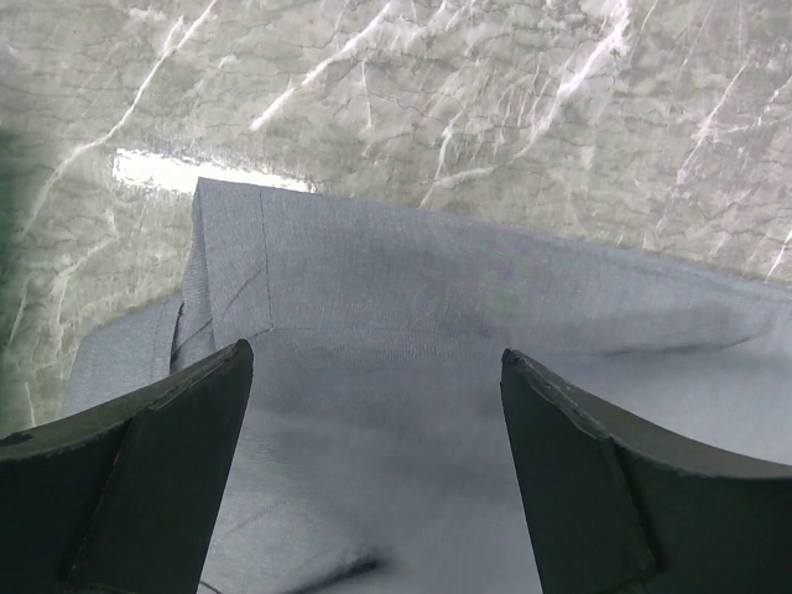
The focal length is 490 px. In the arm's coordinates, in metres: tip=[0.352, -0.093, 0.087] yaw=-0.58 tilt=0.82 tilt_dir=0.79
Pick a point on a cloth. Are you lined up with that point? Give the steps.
Cloth: at (378, 312)
Going straight down, the gripper lands at: (350, 328)
Offset right in the picture ≈ 0.013 m
Offset up in the picture ≈ 0.007 m
Picture right, in the arm's axes = (cos(yaw), sin(yaw)) = (cos(-0.58), sin(-0.58)) = (0.836, -0.548)
Picture up, in the arm's axes = (-sin(yaw), cos(yaw)) = (0.548, 0.836)
Move = offset right · picture right + offset up · picture up = 0.013 · (0.836, -0.548) + 0.007 · (0.548, 0.836) = (0.015, -0.001) m
New position = tip + move = (0.352, -0.093) + (0.015, -0.001) = (0.367, -0.094) m
Distance to move = √(0.015² + (-0.001)²) = 0.015 m
Lined up (within 0.02 m)? 0.015 < 0.02, so yes
